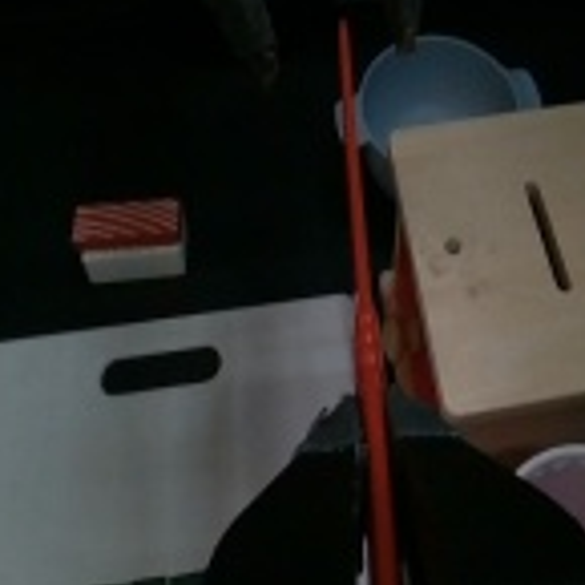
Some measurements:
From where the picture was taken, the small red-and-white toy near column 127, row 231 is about 45.7cm away.
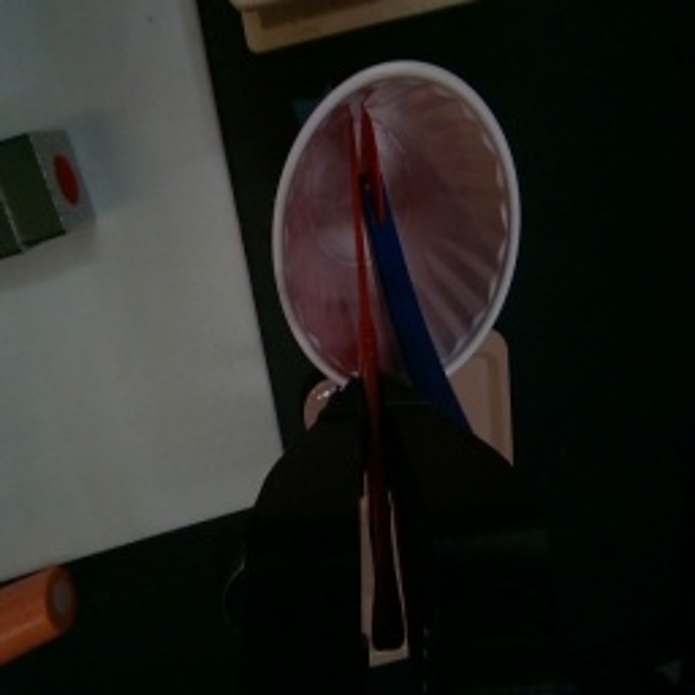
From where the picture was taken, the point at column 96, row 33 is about 22.7cm away.
